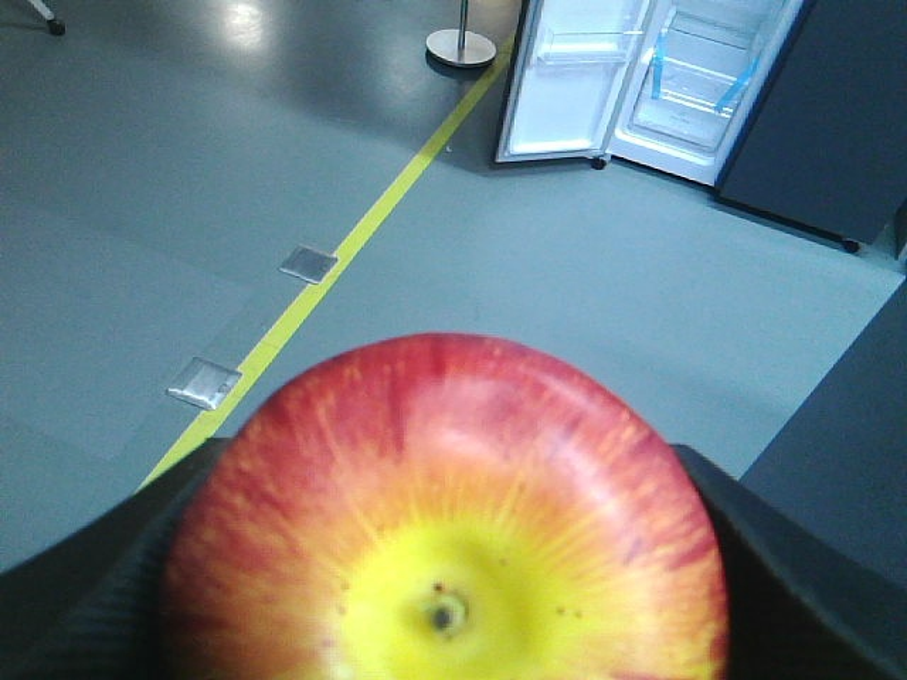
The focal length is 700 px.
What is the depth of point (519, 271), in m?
1.913
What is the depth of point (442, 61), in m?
2.682
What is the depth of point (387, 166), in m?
2.189
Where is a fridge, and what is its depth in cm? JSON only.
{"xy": [654, 84], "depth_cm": 218.3}
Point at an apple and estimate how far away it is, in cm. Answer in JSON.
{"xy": [442, 506], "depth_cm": 8.7}
